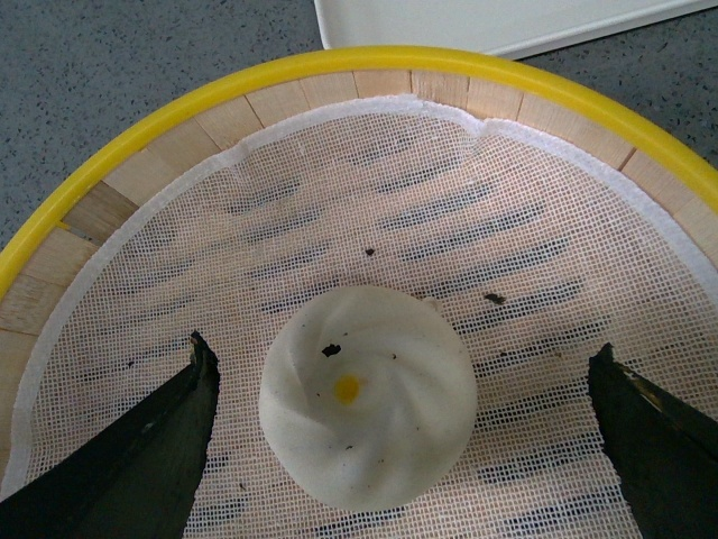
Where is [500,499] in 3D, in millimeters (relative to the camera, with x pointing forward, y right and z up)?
(121, 39, -60)

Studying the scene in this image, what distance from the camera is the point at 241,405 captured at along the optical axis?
14.1cm

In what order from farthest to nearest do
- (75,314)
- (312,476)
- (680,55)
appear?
(680,55) > (75,314) > (312,476)

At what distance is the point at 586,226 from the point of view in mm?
132

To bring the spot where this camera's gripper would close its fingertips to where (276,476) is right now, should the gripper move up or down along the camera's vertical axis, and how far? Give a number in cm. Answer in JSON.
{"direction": "down", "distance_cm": 3.8}

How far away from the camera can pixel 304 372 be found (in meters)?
0.106

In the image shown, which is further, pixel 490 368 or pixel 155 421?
pixel 490 368

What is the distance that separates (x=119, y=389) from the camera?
0.147 meters

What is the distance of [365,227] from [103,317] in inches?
3.73

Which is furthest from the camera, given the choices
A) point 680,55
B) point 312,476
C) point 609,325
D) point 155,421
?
point 680,55

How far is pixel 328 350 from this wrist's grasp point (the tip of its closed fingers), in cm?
1.7

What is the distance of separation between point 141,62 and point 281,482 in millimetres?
225

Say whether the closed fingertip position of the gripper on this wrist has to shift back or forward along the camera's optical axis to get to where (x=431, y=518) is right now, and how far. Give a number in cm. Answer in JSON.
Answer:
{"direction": "forward", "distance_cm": 2.1}

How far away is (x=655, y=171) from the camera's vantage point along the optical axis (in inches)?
4.37

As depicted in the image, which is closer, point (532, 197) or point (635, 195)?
point (635, 195)

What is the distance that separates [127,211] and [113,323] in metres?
0.039

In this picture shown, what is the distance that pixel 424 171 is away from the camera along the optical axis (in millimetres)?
151

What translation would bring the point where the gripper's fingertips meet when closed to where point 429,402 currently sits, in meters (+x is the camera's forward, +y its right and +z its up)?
(0.002, 0.008, -0.008)

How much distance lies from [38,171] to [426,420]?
0.235 m

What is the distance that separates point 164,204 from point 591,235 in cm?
13.9

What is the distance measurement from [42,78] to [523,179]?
0.875 ft

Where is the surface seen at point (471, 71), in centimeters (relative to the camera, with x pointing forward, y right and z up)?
(12.5, 3.2, 5.8)

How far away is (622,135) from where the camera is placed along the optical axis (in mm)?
113

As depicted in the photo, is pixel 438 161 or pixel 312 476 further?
pixel 438 161

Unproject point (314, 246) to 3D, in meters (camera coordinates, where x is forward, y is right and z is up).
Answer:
(0.153, -0.015, 0.010)

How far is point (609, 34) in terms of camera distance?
190mm

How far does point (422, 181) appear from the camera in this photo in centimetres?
15.2
